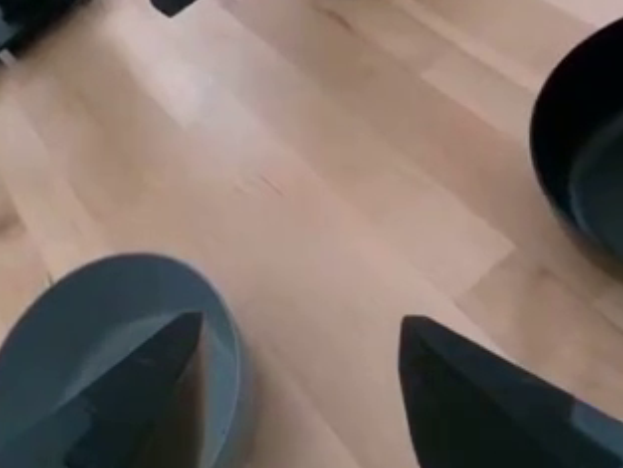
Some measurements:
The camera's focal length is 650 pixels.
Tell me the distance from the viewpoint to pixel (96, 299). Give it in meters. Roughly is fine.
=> About 0.40 m.
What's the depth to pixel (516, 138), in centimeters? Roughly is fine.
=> About 40 cm.
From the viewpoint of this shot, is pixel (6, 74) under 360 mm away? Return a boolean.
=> False
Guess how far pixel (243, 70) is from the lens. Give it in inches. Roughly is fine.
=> About 20 in.
